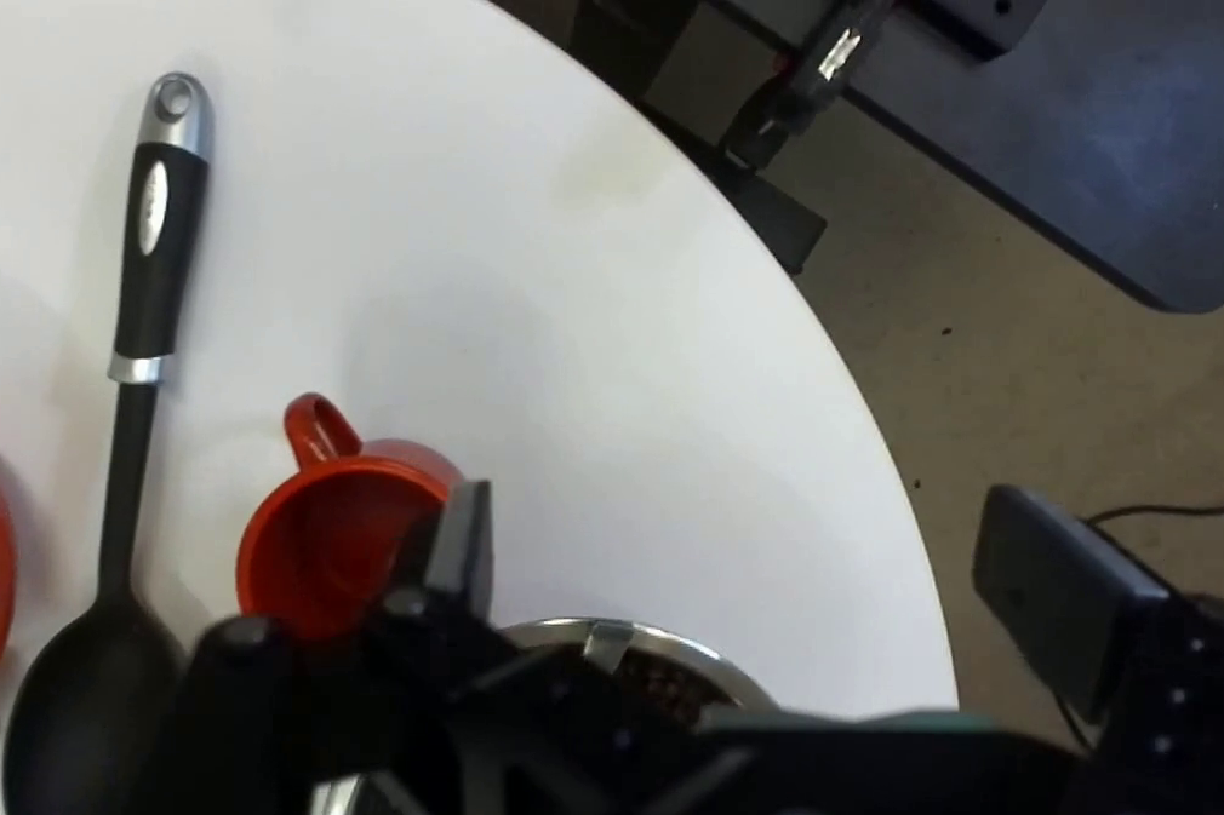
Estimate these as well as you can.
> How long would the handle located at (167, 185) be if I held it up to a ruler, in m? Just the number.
0.129
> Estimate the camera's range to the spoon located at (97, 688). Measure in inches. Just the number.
15.2
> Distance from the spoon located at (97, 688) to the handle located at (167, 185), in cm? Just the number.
21.8
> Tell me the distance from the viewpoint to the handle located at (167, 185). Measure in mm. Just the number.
363
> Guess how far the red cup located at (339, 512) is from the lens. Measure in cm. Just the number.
40.4
